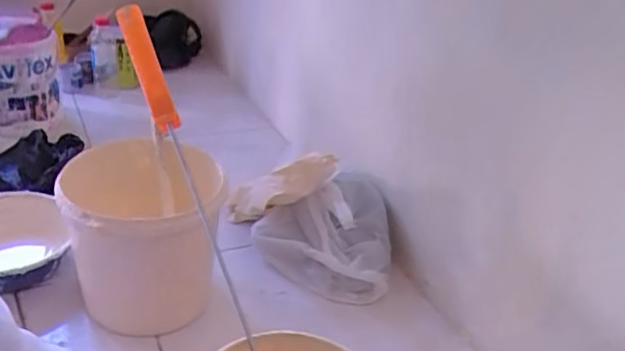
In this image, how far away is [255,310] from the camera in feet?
2.893

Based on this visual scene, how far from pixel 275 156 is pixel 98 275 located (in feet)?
1.763

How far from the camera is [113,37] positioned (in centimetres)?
114.2

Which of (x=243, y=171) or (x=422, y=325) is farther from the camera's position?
(x=243, y=171)

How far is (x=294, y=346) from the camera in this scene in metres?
0.566

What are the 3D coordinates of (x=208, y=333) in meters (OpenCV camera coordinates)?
(-0.149, 0.225, 0.855)

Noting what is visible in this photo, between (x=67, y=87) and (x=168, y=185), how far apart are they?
0.612 meters

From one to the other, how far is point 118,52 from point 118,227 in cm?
61.7

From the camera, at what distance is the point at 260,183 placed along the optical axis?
2.939 feet

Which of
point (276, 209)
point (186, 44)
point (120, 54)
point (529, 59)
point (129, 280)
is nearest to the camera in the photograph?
point (129, 280)

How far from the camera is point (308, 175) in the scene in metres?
0.848

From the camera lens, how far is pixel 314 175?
0.852 m

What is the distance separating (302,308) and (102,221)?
1.077ft

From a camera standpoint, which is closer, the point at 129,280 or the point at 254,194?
the point at 129,280

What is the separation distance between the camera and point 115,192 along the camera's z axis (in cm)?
89.5

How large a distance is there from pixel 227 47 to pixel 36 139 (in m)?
0.399

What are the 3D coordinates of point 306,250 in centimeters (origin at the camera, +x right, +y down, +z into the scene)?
(-0.8, 10.9, 87.3)

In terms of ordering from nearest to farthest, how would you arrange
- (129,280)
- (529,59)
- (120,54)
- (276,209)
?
(129,280), (529,59), (276,209), (120,54)

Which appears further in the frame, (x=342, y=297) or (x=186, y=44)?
(x=186, y=44)

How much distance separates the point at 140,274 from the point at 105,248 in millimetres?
52

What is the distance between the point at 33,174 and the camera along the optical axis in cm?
97.7

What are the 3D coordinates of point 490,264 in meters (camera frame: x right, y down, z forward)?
(0.240, 0.121, 0.828)

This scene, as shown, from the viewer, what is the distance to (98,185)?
3.037ft
